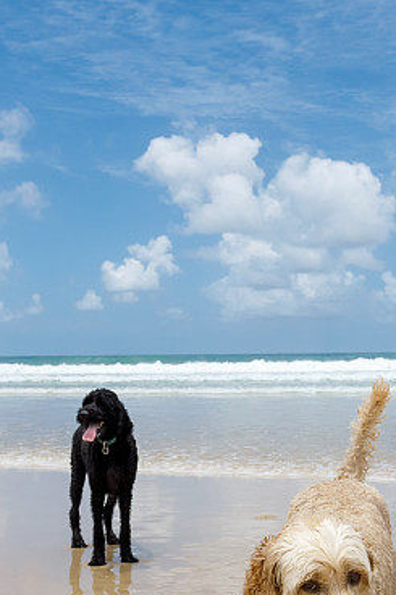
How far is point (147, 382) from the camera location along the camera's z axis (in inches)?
1604

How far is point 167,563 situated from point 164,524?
1675mm

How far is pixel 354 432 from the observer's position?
477 cm

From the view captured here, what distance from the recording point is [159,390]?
33.5m

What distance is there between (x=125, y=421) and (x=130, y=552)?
1341 millimetres

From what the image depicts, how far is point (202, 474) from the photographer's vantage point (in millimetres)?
12455

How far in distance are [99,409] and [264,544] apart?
517 centimetres

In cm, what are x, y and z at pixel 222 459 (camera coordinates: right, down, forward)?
(40, 271, 1368)

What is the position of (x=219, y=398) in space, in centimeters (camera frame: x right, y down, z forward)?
(71, 340, 2757)

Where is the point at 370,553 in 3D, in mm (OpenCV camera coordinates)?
(695, 1039, 3261)

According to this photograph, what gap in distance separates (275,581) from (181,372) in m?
46.8

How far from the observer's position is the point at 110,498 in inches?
334

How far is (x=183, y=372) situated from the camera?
49.8 metres

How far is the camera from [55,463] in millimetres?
14299

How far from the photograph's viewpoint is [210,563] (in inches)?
295

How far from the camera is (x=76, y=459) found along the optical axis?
8.67m
